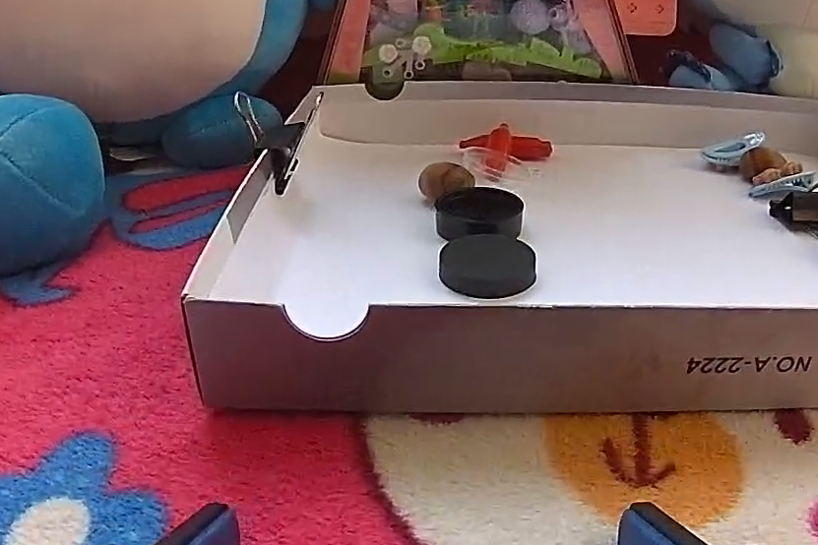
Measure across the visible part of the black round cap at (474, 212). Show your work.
Actual size ~ 3.2 cm
Opposite edges: (435, 214), (523, 211)
Apparent size = sqrt((523 - 435)**2 + (214 - 211)**2) = 88 px
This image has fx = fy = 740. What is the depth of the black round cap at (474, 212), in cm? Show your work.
Depth = focal length * actual size / apparent size = 740 * 3.2 / 88 = 26.9 cm
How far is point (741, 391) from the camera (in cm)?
18.8
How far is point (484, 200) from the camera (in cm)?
27.5
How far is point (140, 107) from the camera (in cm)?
33.0
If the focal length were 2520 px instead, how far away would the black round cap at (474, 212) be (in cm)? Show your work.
Depth = focal length * actual size / apparent size = 2520 * 3.2 / 88 = 91.6 cm
